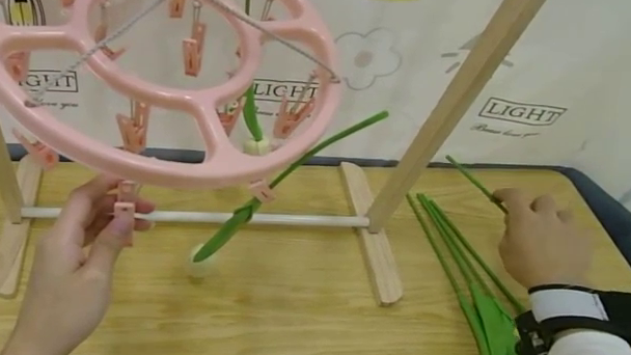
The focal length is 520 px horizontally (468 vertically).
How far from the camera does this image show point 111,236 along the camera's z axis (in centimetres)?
33.2

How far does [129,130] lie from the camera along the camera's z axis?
39.5 centimetres

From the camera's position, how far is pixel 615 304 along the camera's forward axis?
0.490 metres

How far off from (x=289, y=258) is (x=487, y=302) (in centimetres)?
21.7

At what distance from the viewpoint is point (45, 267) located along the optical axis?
11.66 inches

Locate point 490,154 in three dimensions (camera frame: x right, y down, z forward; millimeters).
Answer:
(226, -35, 775)

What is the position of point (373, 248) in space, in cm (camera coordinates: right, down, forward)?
(6.5, 9.2, 64.4)

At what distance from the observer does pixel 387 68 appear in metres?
0.643

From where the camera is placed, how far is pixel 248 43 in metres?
0.426

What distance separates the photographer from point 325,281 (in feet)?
2.001

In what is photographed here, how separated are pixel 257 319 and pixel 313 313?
62 mm

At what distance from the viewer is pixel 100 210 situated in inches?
13.87

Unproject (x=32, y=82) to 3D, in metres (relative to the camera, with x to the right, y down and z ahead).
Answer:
(-0.319, -0.122, 0.540)

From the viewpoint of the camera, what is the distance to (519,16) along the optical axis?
43.2cm

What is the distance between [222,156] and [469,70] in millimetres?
238
